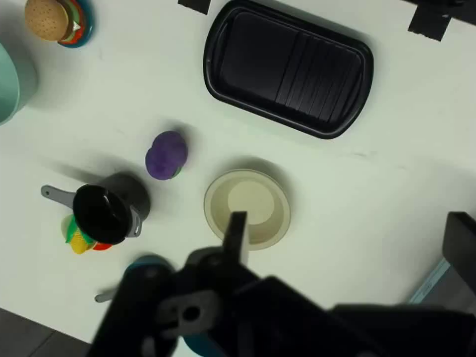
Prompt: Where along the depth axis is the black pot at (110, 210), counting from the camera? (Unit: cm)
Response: 66.3

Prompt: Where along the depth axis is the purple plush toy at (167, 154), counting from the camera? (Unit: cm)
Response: 59.1

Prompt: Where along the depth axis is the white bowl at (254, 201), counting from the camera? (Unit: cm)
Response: 66.7

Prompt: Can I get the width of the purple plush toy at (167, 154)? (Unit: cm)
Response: 6.1

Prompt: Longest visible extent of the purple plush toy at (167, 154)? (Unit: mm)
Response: 90

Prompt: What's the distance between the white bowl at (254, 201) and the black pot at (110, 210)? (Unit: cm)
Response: 26.2

